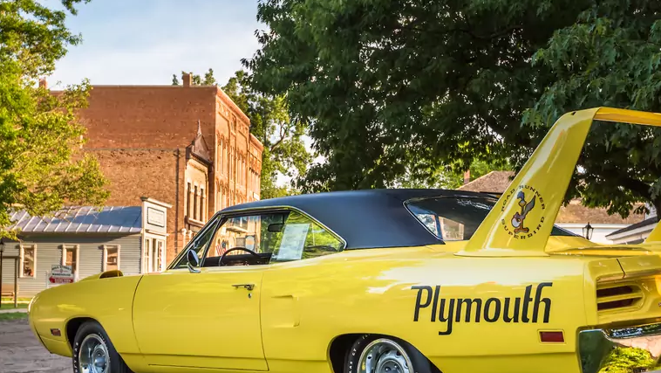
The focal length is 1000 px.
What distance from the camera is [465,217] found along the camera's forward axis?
622 centimetres

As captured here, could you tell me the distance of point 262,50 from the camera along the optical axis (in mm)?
21577

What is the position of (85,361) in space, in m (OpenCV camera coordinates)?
(-1.98, 1.41, 8.11)

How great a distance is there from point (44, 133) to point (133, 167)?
1624cm

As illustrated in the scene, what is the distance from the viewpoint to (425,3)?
1392 cm

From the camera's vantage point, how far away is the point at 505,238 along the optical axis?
5431 millimetres

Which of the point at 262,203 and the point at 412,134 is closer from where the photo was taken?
the point at 262,203

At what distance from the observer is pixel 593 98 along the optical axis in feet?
35.7

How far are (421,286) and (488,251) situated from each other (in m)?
0.44

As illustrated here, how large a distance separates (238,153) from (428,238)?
66.0m

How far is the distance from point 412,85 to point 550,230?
10.2 meters

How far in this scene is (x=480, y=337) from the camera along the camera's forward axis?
17.5ft

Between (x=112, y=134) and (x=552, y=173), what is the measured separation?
186 ft

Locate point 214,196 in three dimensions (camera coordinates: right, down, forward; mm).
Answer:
(-7073, 643, 61505)

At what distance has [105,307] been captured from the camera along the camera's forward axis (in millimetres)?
7811

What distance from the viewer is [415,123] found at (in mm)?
15624

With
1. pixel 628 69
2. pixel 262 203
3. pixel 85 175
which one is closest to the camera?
pixel 262 203

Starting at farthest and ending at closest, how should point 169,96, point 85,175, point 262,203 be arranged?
point 169,96 → point 85,175 → point 262,203

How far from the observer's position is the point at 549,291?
5073mm

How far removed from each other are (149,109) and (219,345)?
55.3 metres

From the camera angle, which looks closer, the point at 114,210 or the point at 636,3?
the point at 636,3

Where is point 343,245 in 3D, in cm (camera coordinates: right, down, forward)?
(8, 37, 633)

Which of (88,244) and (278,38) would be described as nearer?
(278,38)
